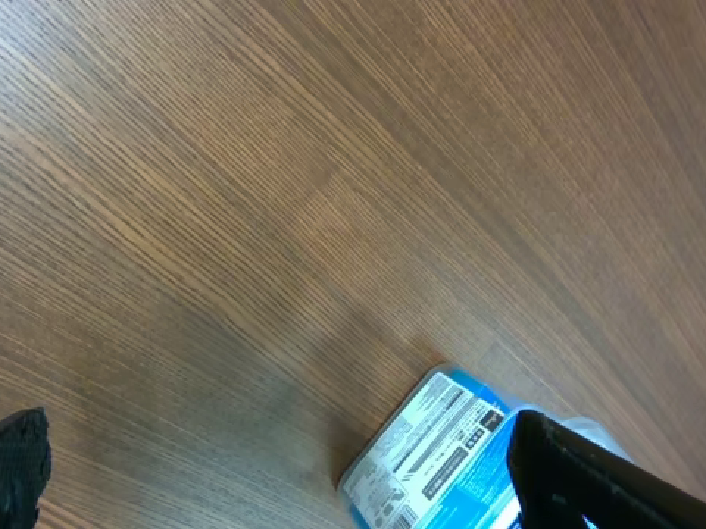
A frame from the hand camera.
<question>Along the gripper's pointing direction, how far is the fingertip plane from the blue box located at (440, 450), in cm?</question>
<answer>12</answer>
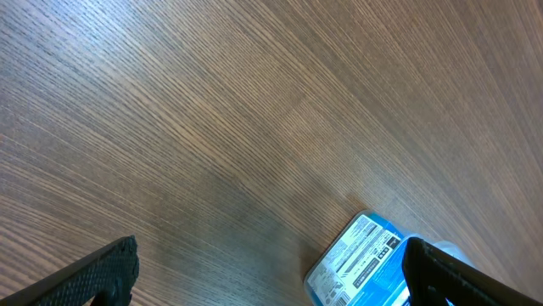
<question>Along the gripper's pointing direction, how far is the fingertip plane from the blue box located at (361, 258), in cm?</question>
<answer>13</answer>
